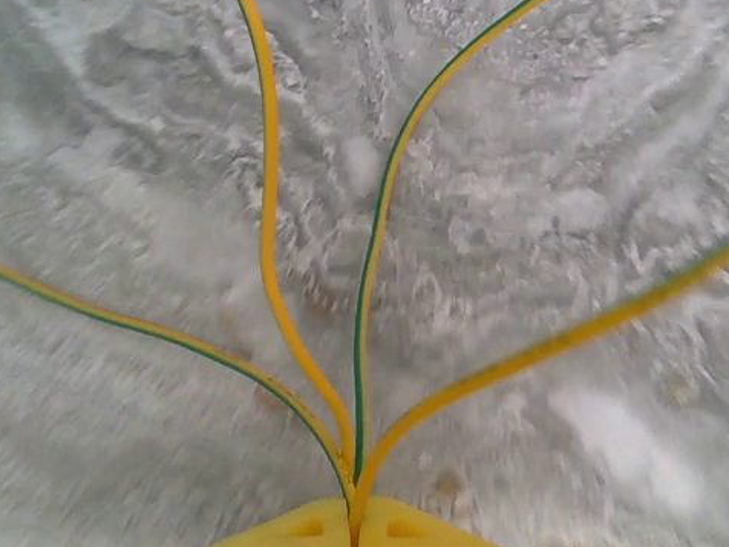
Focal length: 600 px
the surface at 676,23 z distance from camera (cm): 11.5
the marbled counter seen at 31,446 z distance from camera (cm): 10.3
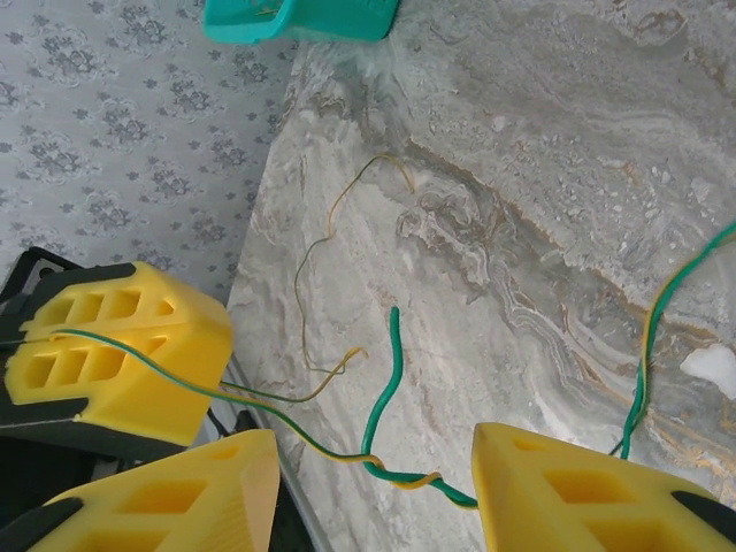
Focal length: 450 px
the surface at 503,229 z distance from camera (cm): 27.3
the surface at 644,365 z distance from camera (cm): 20.2
